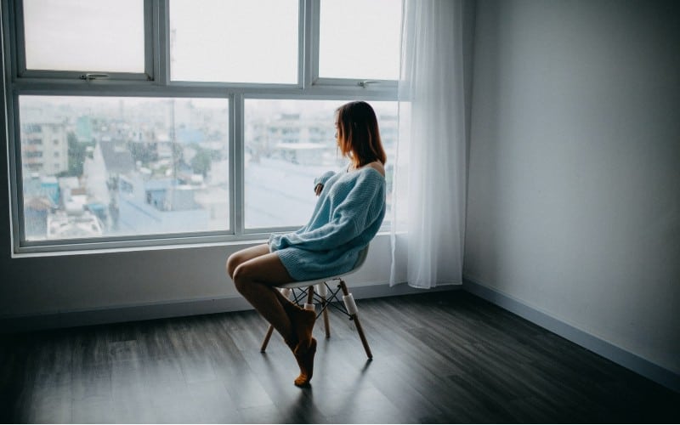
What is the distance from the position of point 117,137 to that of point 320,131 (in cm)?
122

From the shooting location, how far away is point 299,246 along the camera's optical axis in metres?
2.94

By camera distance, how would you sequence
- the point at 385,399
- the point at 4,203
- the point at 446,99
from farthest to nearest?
1. the point at 446,99
2. the point at 4,203
3. the point at 385,399

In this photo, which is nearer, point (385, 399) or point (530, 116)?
point (385, 399)

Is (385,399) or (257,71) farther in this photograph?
(257,71)

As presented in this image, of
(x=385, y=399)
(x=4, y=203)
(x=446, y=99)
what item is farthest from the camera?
(x=446, y=99)

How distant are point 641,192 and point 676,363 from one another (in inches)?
31.0

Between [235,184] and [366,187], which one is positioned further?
[235,184]

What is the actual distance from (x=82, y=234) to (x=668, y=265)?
2998 millimetres

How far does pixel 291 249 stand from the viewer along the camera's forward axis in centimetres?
293

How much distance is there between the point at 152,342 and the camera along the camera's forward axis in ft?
11.1

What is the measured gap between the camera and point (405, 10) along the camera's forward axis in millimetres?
3967

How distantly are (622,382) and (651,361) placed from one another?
19 cm

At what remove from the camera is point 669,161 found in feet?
9.61

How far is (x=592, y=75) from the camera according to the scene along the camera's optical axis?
333cm

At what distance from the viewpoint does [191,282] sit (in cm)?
380

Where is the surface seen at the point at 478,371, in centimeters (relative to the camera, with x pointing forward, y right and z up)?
(307, 65, -75)

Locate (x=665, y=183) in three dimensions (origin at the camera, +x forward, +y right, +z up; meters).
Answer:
(2.95, 1.47, 0.13)

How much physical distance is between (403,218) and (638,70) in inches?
66.2

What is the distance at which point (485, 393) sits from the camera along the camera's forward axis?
283 centimetres

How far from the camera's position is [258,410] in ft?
8.68

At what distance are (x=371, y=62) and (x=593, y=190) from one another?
162 cm

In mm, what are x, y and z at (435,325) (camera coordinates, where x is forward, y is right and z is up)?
(3748, 548, -645)
